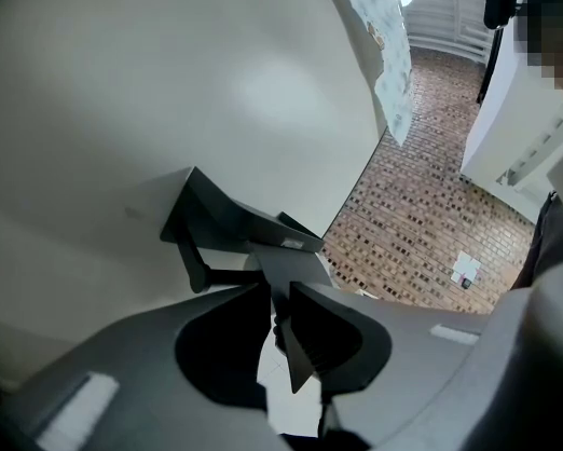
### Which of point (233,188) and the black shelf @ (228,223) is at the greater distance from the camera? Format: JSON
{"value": "point (233,188)"}

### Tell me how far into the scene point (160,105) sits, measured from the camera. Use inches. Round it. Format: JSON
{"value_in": 4}

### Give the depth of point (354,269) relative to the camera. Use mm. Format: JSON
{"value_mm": 1946}

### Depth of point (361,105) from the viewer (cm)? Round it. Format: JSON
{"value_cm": 29}

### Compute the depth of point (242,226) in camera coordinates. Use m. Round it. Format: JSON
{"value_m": 0.12}

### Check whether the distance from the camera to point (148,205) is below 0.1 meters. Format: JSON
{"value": false}

